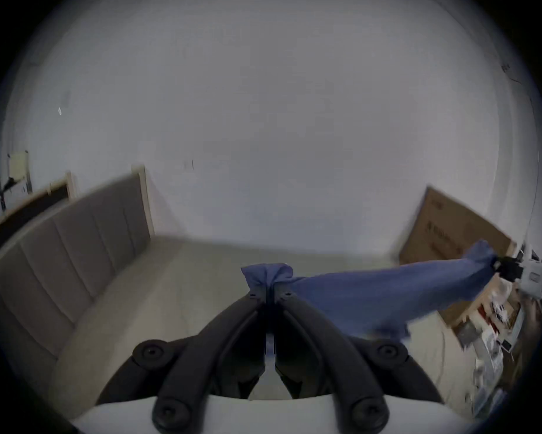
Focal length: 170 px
<question>Where along the depth axis is the surface at (133, 287), counting from the camera? (in inches) Reply in plain English.</question>
<answer>The surface at (133, 287) lies at roughly 17.5 inches from the camera.</answer>
<question>Straight-line distance, the surface at (217, 182) to the surface at (350, 206)? (in inches) Reply in plain English.</question>
<answer>The surface at (217, 182) and the surface at (350, 206) are 24.3 inches apart.</answer>
<question>how far away is the surface at (350, 206) from the camera in this shot
(in inches) Reply in plain English.</question>
<answer>The range from the camera to the surface at (350, 206) is 28.7 inches.</answer>
<question>Please tell me the depth of the surface at (253, 220) as seen from the camera. (in inches) Reply in plain English.</question>
<answer>The estimated depth of the surface at (253, 220) from the camera is 30.0 inches.</answer>
